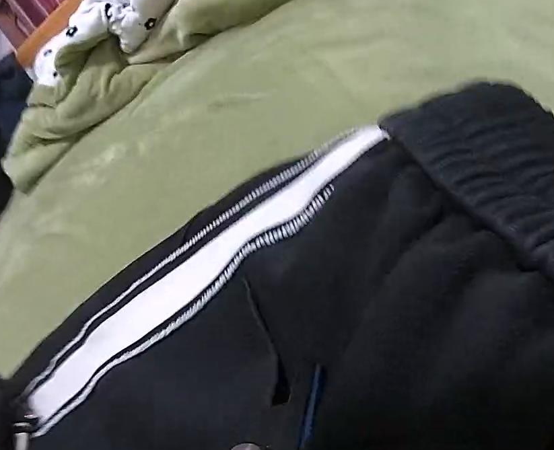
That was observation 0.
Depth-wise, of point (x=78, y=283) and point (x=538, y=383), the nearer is point (x=538, y=383).
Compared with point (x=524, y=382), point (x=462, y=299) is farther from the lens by 2.5 centimetres.
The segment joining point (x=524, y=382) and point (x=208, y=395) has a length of 12.6 centimetres.
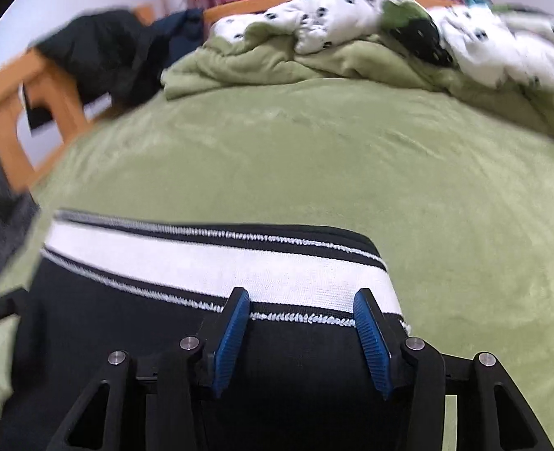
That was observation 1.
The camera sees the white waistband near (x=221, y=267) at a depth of 13.1 centimetres.
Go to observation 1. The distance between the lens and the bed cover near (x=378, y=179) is 24.4 centimetres.
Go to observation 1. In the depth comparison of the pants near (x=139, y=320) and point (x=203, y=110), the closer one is the pants near (x=139, y=320).
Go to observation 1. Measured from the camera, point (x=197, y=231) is 14.7 centimetres away.
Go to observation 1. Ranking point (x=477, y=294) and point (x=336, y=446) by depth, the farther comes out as point (x=477, y=294).
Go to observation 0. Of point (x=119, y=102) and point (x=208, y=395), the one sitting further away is point (x=119, y=102).
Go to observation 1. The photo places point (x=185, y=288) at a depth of 12.8 centimetres.
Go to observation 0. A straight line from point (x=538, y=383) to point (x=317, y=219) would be 10.8 centimetres long.
